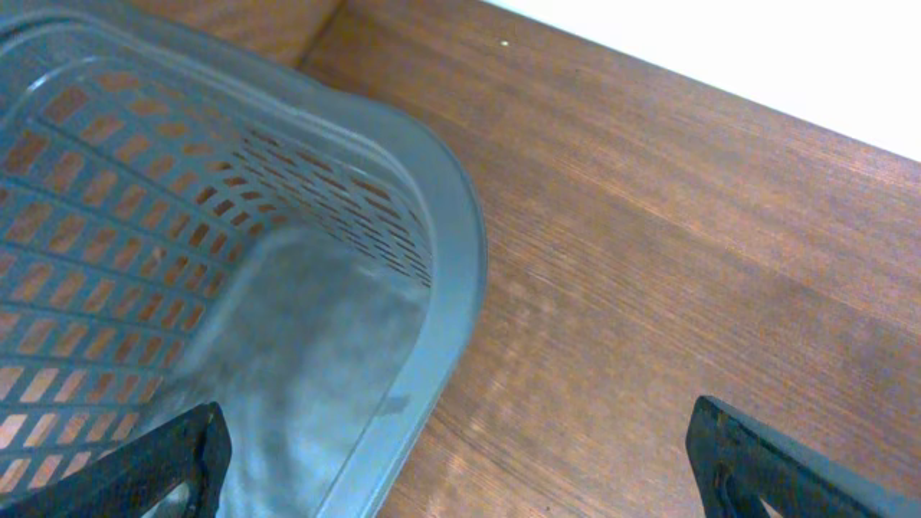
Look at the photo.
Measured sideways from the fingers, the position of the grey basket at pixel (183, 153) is 21.0 cm left.
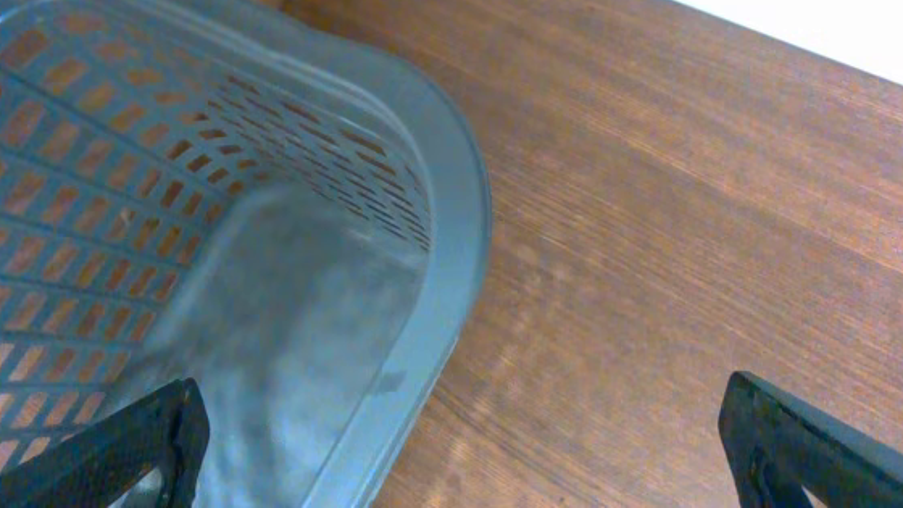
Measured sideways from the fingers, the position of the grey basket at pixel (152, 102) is 20.1 cm left.
